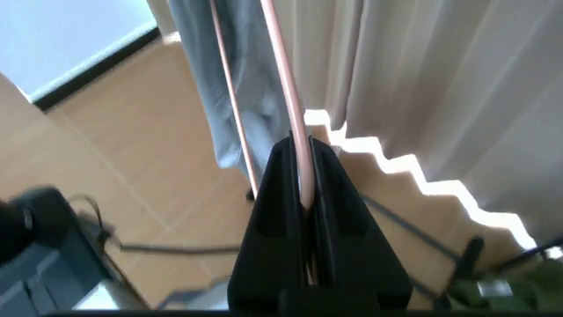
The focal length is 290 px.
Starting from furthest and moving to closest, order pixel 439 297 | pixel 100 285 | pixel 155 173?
1. pixel 155 173
2. pixel 439 297
3. pixel 100 285

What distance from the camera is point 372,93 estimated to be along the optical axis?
0.983 metres

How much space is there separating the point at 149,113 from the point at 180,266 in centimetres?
81.1

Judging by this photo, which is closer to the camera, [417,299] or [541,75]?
[541,75]

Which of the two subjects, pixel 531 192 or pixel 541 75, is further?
pixel 531 192

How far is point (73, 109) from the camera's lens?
61.06 inches

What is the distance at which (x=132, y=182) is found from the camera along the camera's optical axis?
4.170 ft

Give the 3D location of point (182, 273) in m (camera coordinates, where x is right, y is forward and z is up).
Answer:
(-0.358, 1.046, -0.415)

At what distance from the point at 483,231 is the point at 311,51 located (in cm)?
84.7

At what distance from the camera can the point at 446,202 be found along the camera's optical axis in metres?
1.024

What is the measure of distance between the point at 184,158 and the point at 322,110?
0.652 m

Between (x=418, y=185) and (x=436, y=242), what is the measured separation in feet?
0.700

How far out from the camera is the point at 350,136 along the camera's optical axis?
3.949ft

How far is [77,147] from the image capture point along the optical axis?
1416 mm

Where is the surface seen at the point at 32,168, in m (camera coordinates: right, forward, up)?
(-1.211, 1.382, -0.041)

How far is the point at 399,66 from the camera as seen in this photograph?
0.837m

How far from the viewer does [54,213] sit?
406mm

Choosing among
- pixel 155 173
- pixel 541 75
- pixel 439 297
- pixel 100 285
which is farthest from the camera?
pixel 155 173

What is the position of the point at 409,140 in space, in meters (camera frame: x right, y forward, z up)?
(0.479, 1.057, 0.073)

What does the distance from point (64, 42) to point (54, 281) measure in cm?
164.7

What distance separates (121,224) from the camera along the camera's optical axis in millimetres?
1175

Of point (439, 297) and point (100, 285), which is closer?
point (100, 285)

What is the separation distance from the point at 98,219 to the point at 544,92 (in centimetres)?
153.4
